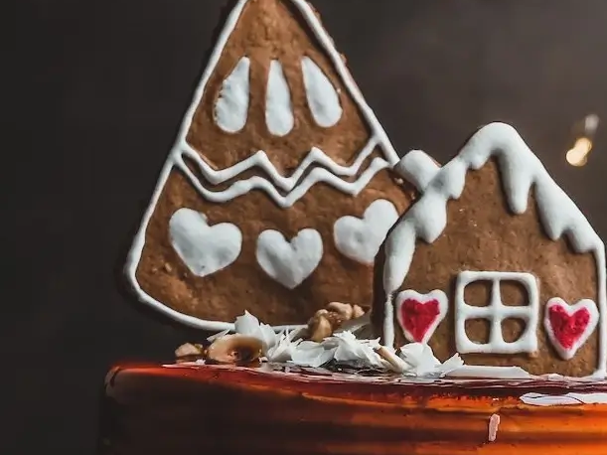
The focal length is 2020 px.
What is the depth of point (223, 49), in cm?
62.1
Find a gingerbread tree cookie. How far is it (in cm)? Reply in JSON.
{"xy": [267, 176], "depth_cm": 62.1}
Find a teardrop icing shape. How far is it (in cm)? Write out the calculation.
Pixel: (278, 101)
Edges: (274, 60), (281, 137)
Span in pixels = sqrt((281 - 274)**2 + (137 - 60)**2) = 77 px
True span ~ 2.4 cm
Distance = focal length * true span / span in pixels = 2020 * 2.4 / 77 = 63.0 cm
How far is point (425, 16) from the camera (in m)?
0.926
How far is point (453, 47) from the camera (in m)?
0.931
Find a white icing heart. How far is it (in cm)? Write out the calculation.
Pixel: (204, 242)
Edges: (170, 224), (234, 259)
Span in pixels = sqrt((234 - 170)**2 + (259 - 224)**2) = 73 px
True span ~ 2.3 cm
Distance = focal length * true span / span in pixels = 2020 * 2.3 / 73 = 63.6 cm
